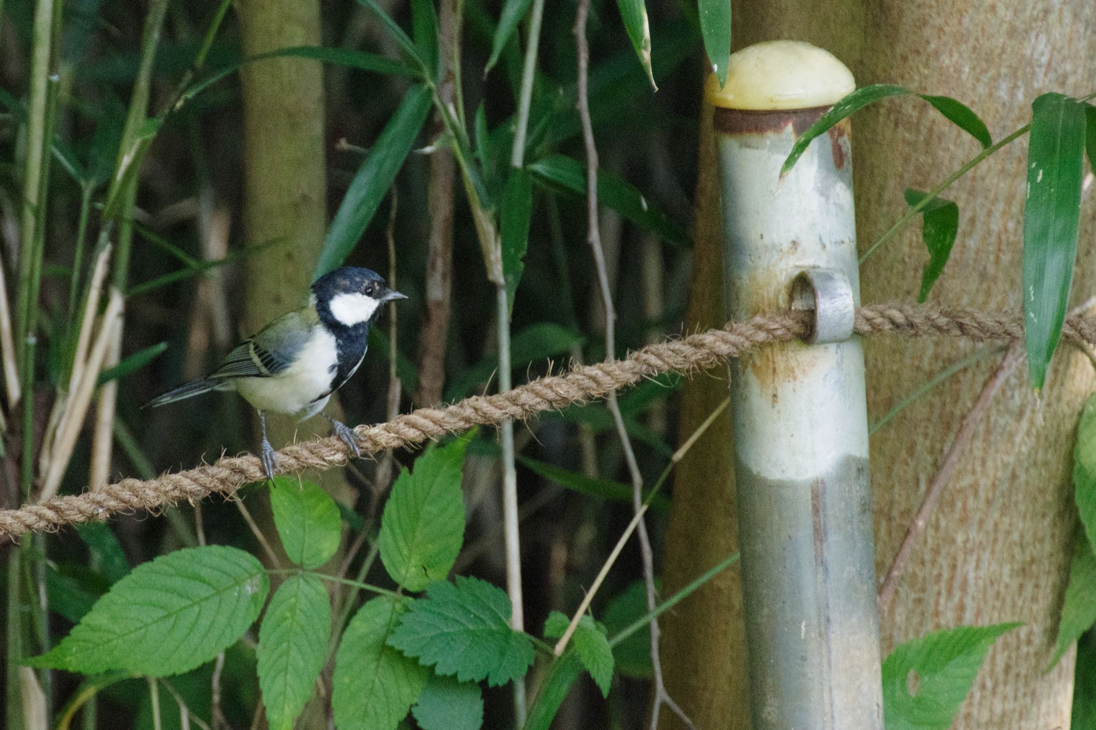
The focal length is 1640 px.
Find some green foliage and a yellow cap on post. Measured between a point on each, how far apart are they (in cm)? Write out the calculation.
Green foliage: pixel (166, 615), depth ≈ 86.2 cm
Yellow cap on post: pixel (781, 78), depth ≈ 78.6 cm
Difference across the image ≈ 41.2 cm
Depth difference = 86.2 − 78.6 = 7.6 cm
Distance = √(difference across the image² + depth difference²) = √(41.2² + 7.6²) = 41.9 cm
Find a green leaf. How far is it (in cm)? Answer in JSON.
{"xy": [1050, 223], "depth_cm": 77.1}
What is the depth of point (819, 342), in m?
0.799
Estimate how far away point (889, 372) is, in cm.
93.1
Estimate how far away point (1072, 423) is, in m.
0.906
